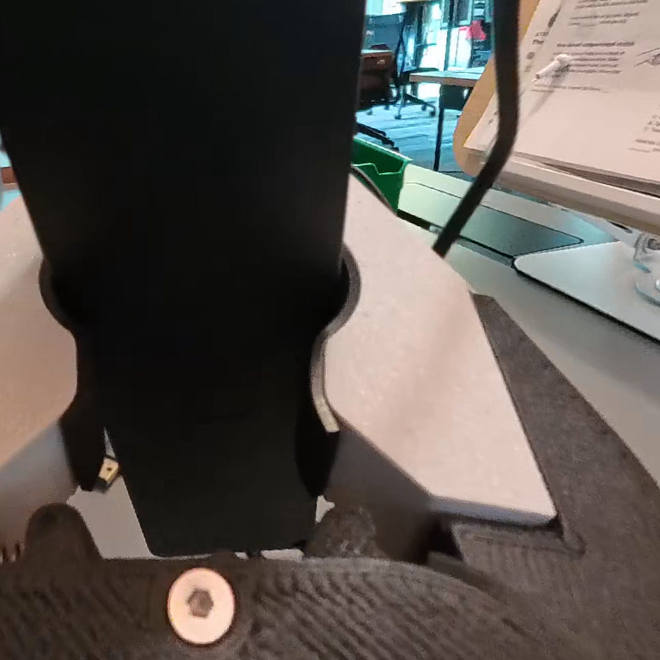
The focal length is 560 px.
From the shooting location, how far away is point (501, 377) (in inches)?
3.39

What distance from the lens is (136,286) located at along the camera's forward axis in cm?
8.5

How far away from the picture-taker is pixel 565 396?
0.282 feet

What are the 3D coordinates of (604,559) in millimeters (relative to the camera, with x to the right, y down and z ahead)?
(26, 21, 71)

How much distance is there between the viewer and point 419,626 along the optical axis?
58 mm

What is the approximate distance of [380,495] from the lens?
0.075 meters

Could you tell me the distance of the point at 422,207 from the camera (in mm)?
696

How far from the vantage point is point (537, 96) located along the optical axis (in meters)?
0.456

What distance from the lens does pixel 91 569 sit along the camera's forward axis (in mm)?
54

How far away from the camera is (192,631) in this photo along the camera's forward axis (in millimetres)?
57
